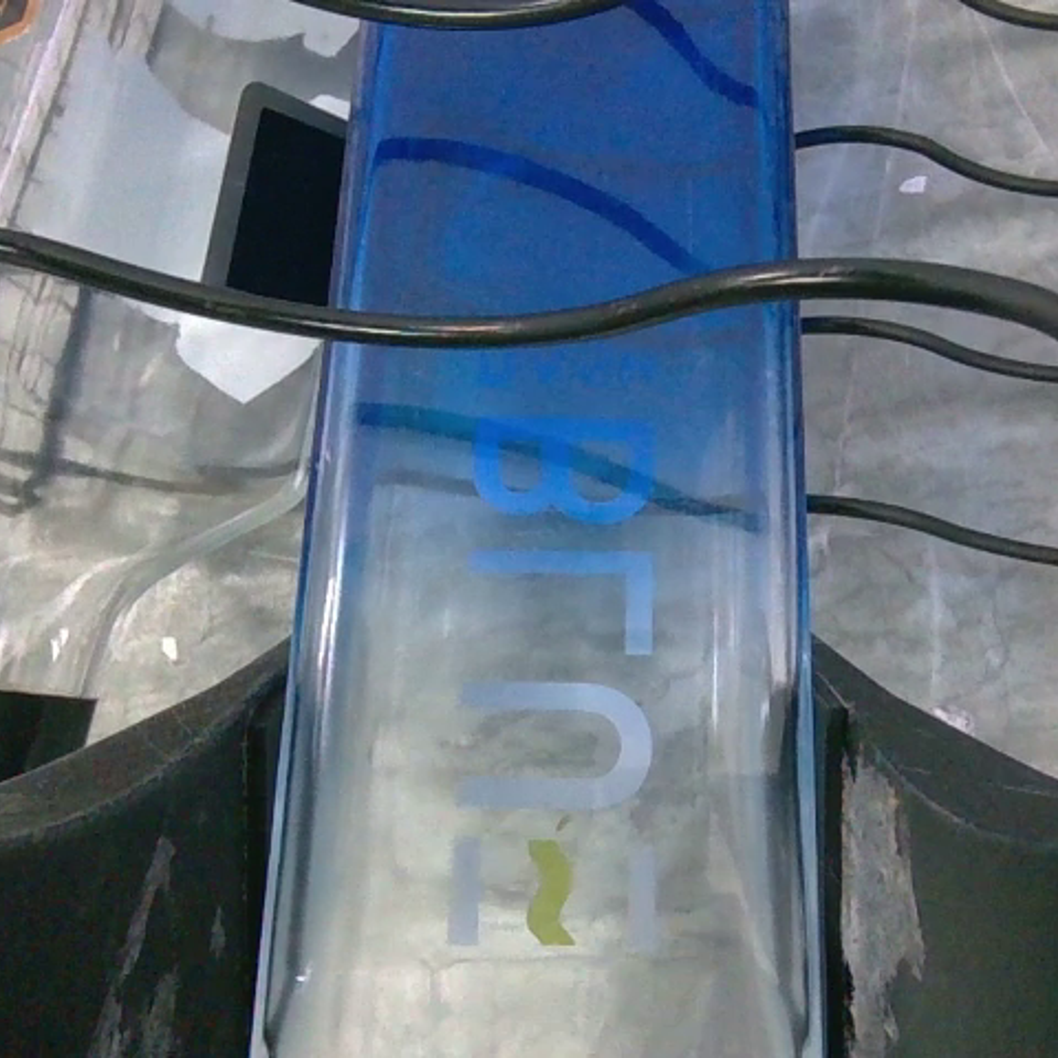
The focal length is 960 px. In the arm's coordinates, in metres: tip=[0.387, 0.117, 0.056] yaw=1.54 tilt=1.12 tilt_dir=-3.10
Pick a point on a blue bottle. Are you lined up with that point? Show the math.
Blue bottle: pixel (567, 441)
Going straight down, the gripper lands at: (566, 644)
Offset right in the image ≈ 0.008 m
Offset up in the image ≈ 0.018 m
Image right, in the arm's axes = (cos(yaw), sin(yaw)) = (cos(1.54), sin(1.54)) = (0.031, 1.000)
Image up, in the arm's axes = (-sin(yaw), cos(yaw)) = (-1.000, 0.031)
Move = offset right · image right + offset up · image up = 0.008 · (0.031, 1.000) + 0.018 · (-1.000, 0.031) = (-0.018, 0.009) m
Goal = tip + move = (0.387, 0.117) + (-0.018, 0.009) = (0.369, 0.126) m
Length of the move = √((-0.018)² + 0.009²) = 0.02012 m
Lined up (within 0.02 m)? 0.02012 ≥ 0.02, so no
